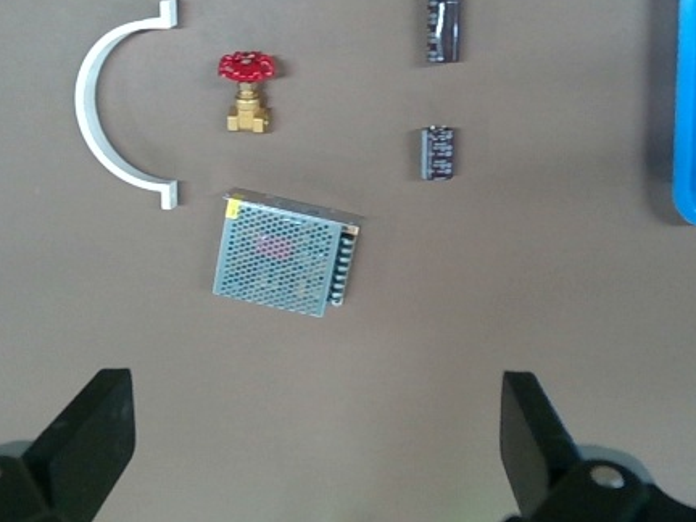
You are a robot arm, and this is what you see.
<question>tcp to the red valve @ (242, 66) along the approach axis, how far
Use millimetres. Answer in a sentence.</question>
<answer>The approach-axis offset between the TCP and the red valve @ (242, 66) is 411 millimetres.</answer>
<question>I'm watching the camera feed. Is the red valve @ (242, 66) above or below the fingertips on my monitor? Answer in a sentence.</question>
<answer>In the image, the red valve @ (242, 66) is above the fingertips.</answer>
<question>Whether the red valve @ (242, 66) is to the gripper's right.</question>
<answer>no</answer>
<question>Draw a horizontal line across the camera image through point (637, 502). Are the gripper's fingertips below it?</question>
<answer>No.</answer>
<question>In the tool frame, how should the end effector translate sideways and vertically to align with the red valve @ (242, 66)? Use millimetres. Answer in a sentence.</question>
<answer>The alignment correction needed for the red valve @ (242, 66) in the tool frame is 93 millimetres to the left and 119 millimetres up.</answer>
